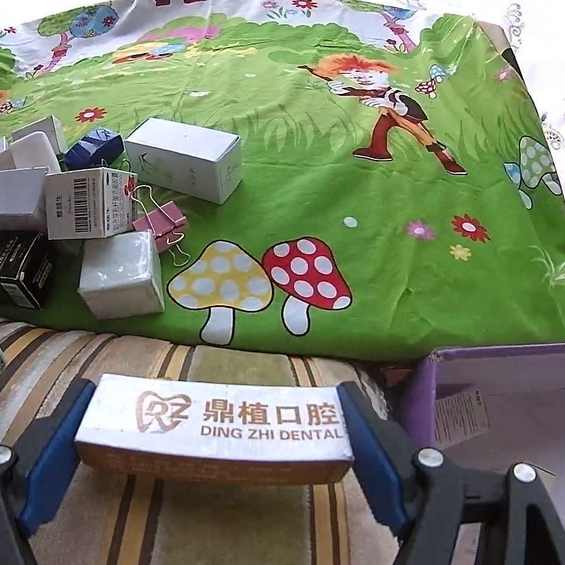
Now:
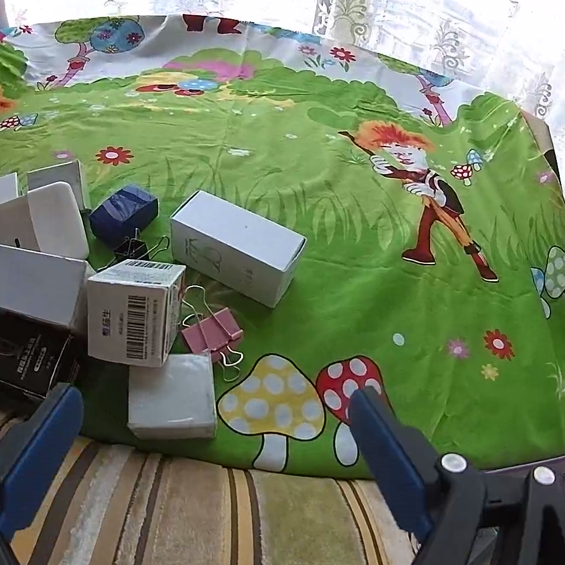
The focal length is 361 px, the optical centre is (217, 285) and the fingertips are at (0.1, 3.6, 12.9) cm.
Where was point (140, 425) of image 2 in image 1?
[87, 289]
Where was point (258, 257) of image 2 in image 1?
[195, 154]
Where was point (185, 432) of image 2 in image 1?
[128, 297]
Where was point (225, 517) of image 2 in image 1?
[152, 373]
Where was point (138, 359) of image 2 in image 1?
[84, 232]
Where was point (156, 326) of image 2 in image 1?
[96, 201]
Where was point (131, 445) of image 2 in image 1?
[89, 330]
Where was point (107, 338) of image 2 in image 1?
[60, 219]
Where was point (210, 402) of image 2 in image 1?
[150, 268]
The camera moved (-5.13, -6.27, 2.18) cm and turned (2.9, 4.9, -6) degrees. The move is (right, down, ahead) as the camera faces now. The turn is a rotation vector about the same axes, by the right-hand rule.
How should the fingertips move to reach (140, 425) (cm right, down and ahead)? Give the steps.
Same point in image 1: (87, 289)
Lens distortion: too large to triangulate
Estimated depth ≈ 16.3 cm
Right of the camera ≈ -3.7 cm
Down from the camera ≈ 6.8 cm
From the fingertips = (right, down, depth) − fingertips = (-3.7, 6.8, 16.3) − (0.1, 3.6, 12.9) = (-3.8, 3.2, 3.4) cm
If I closed now, would that point be between the fingertips? no
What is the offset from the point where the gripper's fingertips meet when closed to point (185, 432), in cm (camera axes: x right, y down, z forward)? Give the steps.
Same point in image 1: (128, 297)
Lens distortion: small
With the camera's turn undone = (128, 297) rotated by (-2.9, -4.9, 6) degrees = (92, 305)
Shift in y = 305 − 432 = -127 px
Pixels from centre = 305 − 285 = 20 px
Depth = (focal length × move down − pixels from centre × move ahead) ÷ shift = (361 × (-6.27) − 20 × 2.18) ÷ (-127) = (-2263.47 − 43.6) ÷ (-127) = -2307.07 ÷ (-127) = 18.2 cm
Right of the camera ≈ -1.7 cm
Down from the camera ≈ 7.9 cm
From the fingertips = (right, down, depth) − fingertips = (-1.7, 7.9, 18.2) − (0.1, 3.6, 12.9) = (-1.8, 4.3, 5.3) cm
If I closed now, would that point be between the fingertips? no
